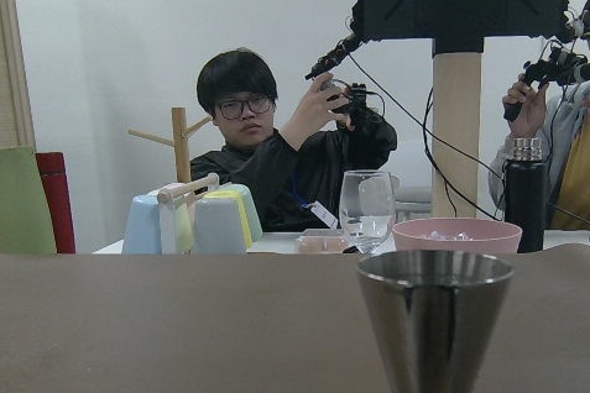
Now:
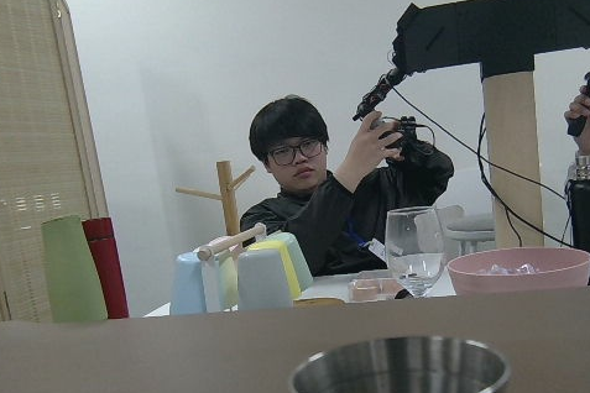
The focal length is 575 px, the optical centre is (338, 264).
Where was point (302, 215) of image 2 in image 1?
[245, 170]
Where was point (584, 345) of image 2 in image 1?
[518, 300]
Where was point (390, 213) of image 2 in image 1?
[346, 173]
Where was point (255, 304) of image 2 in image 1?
[211, 250]
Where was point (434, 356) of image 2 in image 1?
[456, 266]
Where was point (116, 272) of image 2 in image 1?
[66, 208]
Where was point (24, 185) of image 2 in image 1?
out of view
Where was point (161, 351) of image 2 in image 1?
[126, 285]
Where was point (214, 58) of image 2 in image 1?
out of view
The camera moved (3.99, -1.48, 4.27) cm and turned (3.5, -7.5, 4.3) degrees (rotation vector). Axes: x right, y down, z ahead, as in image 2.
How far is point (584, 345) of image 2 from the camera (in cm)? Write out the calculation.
Same point in image 1: (518, 300)
Lens distortion: small
With the camera's turn undone = (518, 300) rotated by (-3.5, 7.5, -4.3) degrees = (610, 321)
Parallax in x = 610 − 584 = 26 px
Pixels from centre = 610 − 338 = 272 px
Depth = (focal length × move right − pixels from centre × move ahead) ÷ parallax = (575 × 3.99 − 272 × 4.27) ÷ 26 = (2294.25 − 1161.44) ÷ 26 = 1132.81 ÷ 26 = 43.6 cm
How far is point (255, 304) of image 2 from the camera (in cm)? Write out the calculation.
Same point in image 1: (211, 250)
Lens distortion: small
With the camera's turn undone = (211, 250) rotated by (-3.5, 7.5, -4.3) degrees = (289, 292)
Parallax in x = 289 − 255 = 34 px
Pixels from centre = 289 − 338 = -49 px
Depth = (focal length × move right − pixels from centre × move ahead) ÷ parallax = (575 × 3.99 − (-49) × 4.27) ÷ 34 = (2294.25 − (-209.23)) ÷ 34 = 2503.48 ÷ 34 = 73.6 cm
